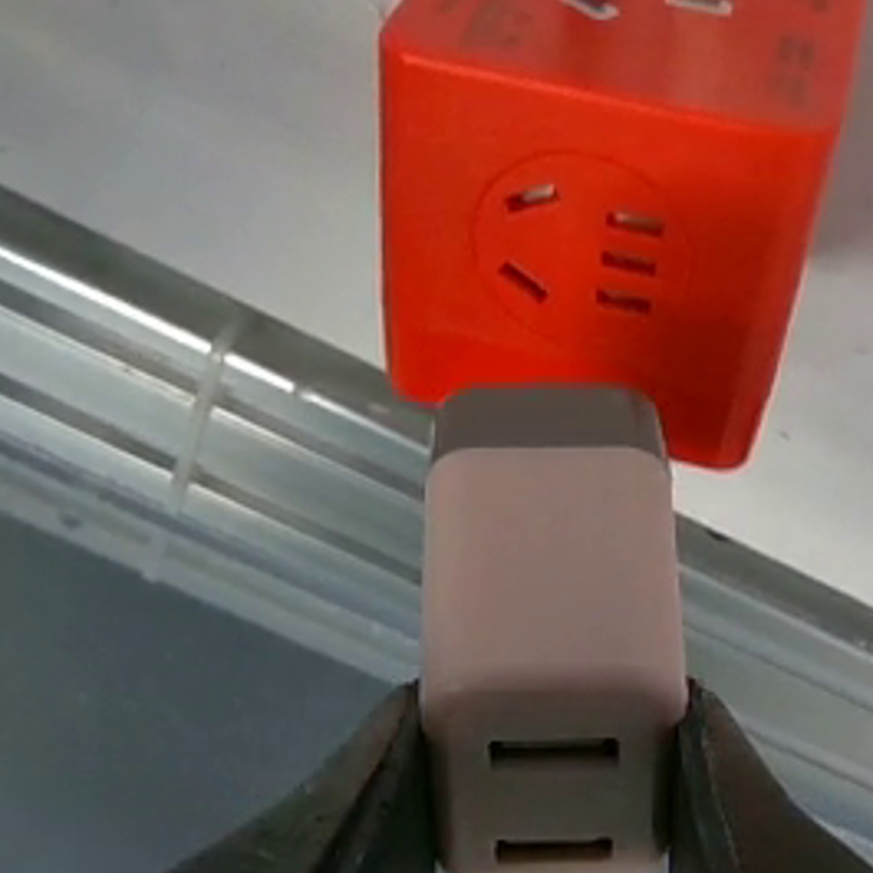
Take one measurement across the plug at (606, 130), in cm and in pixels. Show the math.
True size ≈ 5.6 cm
Opposite edges: (385, 81), (822, 179)
Size in the image = √((822 − 385)² + (179 − 81)²) = 448 px
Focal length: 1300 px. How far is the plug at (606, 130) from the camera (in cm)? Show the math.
Distance from the camera = focal length × true size / size in the image = 1300 × 5.6 / 448 = 16.2 cm
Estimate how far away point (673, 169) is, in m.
0.163
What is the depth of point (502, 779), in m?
0.112
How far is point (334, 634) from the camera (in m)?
0.347
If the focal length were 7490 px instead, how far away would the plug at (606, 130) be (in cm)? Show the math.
Distance from the camera = focal length × true size / size in the image = 7490 × 5.6 / 448 = 93.6 cm
